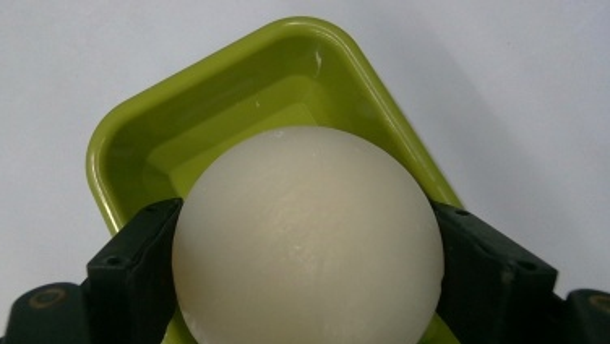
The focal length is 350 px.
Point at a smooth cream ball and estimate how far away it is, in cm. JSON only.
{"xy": [307, 247], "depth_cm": 6.8}
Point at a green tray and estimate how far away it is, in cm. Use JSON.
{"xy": [291, 77], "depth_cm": 12.5}
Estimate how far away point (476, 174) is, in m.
0.133
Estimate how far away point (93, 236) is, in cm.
14.1
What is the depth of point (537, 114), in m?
0.135
